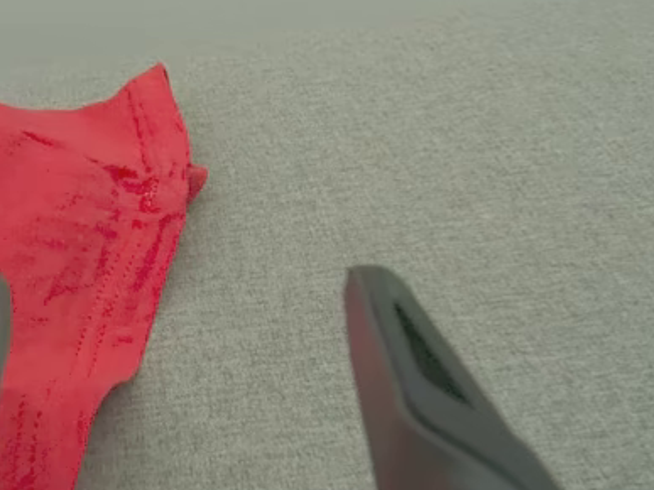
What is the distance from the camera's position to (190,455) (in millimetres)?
206

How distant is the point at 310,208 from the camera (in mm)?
289

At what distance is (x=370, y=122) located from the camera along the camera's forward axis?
340 millimetres

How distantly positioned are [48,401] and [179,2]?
576 millimetres

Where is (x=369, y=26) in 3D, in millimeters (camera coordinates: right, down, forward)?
(21, -113, 445)

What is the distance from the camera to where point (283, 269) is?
26.3 centimetres

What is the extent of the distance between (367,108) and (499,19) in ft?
0.435

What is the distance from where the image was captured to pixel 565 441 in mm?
219

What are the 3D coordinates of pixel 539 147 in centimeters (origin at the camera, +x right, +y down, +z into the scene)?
(7.5, -3.6, 32.7)

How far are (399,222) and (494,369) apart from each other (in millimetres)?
67

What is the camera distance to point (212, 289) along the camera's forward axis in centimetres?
25.3

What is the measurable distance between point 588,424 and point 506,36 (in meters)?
0.249

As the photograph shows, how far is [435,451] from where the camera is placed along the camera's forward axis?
0.274 feet

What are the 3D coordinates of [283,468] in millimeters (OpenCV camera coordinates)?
(-11, 54, 206)

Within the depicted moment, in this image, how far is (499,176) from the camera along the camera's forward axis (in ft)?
1.017

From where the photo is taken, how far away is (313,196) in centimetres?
29.4
